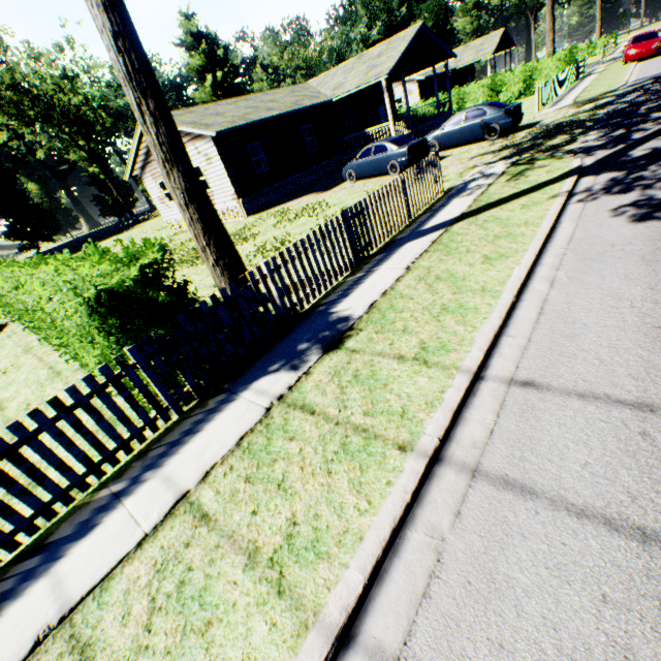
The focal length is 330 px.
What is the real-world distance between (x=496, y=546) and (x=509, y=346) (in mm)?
2370

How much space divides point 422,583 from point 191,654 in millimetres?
1704

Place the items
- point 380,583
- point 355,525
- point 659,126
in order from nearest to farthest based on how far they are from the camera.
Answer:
point 380,583, point 355,525, point 659,126

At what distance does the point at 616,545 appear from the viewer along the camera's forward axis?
2.19 m

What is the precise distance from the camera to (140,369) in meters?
4.45

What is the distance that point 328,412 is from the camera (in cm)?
390

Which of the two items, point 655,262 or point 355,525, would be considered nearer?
point 355,525

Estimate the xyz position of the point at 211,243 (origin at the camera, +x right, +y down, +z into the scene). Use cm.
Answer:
(-245, -179, 678)

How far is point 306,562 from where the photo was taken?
2596mm

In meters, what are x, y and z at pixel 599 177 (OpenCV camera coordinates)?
(6.35, -3.62, 7.80)

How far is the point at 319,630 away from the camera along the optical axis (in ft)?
7.26

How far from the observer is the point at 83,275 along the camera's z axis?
539cm

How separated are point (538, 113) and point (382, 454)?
75.4 feet

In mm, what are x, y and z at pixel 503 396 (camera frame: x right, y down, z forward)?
(1817, 689, 3471)

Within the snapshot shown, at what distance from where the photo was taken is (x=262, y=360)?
5.35 meters

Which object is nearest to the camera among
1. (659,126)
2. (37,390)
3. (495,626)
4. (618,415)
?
(495,626)

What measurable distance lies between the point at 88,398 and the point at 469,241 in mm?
6920

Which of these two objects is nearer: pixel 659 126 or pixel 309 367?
pixel 309 367

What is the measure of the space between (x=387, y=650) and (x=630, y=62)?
3914cm

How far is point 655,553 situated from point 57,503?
19.6ft

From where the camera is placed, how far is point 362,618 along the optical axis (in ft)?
7.53

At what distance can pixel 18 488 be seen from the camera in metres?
3.61

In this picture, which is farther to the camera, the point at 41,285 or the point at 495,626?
the point at 41,285
